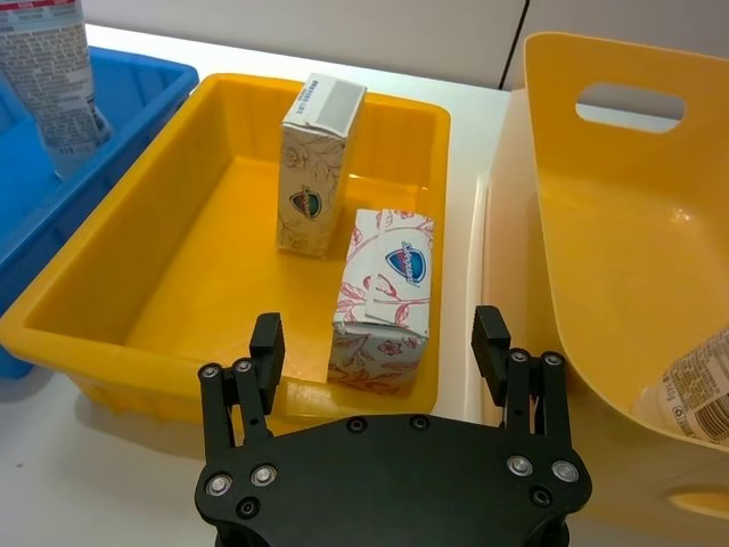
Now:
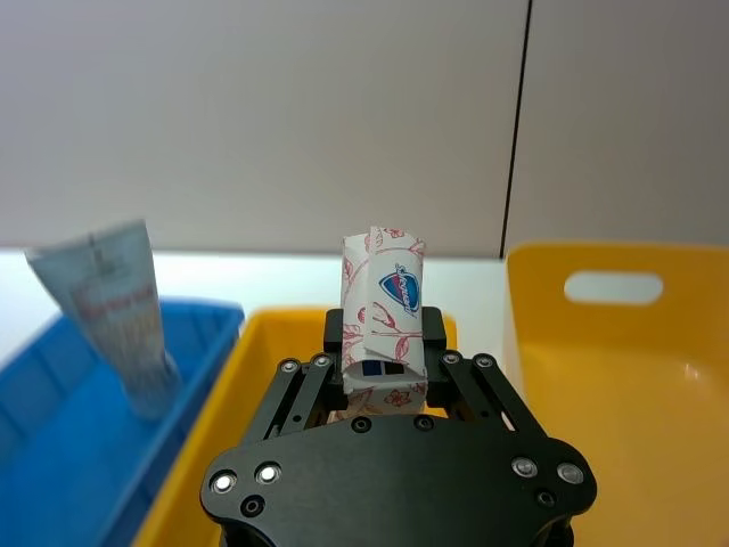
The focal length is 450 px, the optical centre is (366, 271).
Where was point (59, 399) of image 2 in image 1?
out of view
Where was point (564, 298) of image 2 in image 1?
[576, 112]
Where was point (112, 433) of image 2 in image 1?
[29, 195]
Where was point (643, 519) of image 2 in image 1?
[608, 338]
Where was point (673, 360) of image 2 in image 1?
[668, 204]
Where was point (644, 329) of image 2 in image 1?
[649, 165]
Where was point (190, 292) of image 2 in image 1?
hidden
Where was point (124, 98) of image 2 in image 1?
out of view
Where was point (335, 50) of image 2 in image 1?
out of view
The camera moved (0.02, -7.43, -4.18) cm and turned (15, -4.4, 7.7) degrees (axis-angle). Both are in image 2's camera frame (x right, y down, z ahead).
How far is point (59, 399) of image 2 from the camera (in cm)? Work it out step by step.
Same point in image 1: out of view, so can't triangulate
Depth ≈ 39.3 cm
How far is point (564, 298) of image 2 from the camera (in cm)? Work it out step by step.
Same point in image 1: (576, 112)
Lens distortion: small
Corrected for the turn = (576, 112) rotated by (-15, 4.4, -7.7) degrees = (589, 205)
Shift in y = 205 - 298 = -93 px
Pixels from centre = 205 - 271 = -66 px
Depth = (focal length × move down - pixels from centre × move ahead) / shift = (450 × (-7.43) - (-66) × (-4.18)) / (-93) = (-3343.5 - 275.88) / (-93) = -3619.38 / (-93) = 38.9 cm
